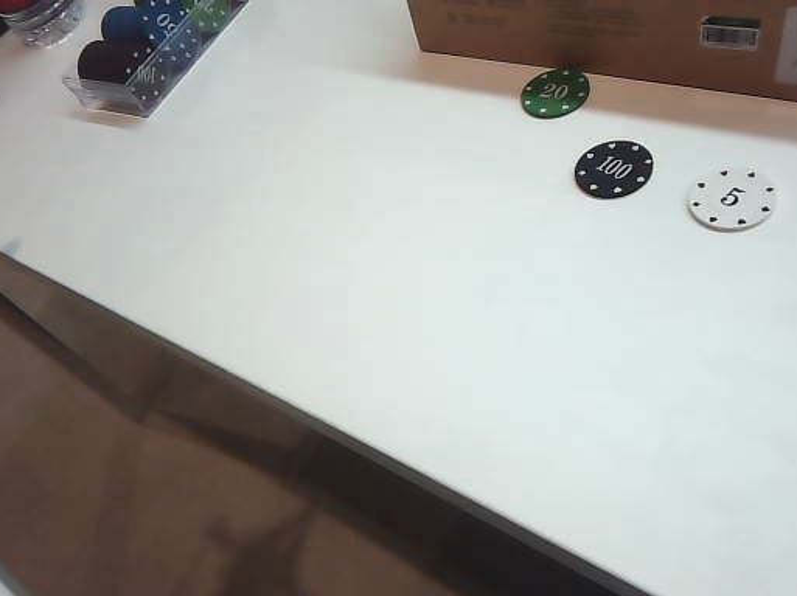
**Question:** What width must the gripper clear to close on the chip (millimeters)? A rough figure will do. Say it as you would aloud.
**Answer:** Forty millimetres

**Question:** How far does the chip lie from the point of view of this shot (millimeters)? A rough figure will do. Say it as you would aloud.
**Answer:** Four hundred six millimetres

